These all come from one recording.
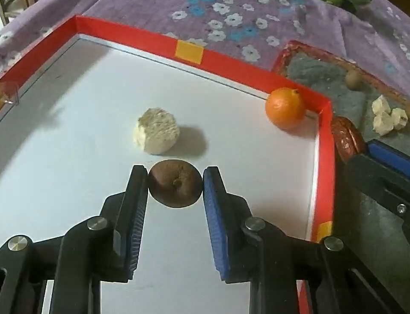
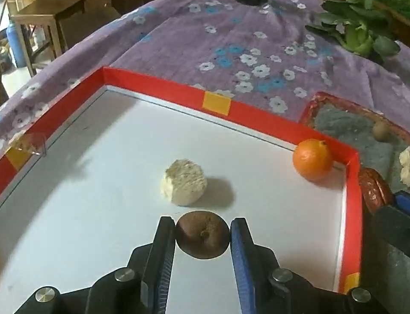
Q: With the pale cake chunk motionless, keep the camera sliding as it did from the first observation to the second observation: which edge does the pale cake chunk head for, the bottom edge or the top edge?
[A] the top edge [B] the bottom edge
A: [B] the bottom edge
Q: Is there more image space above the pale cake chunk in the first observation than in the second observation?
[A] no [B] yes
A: [A] no
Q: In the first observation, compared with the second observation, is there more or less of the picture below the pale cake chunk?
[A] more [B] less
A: [A] more
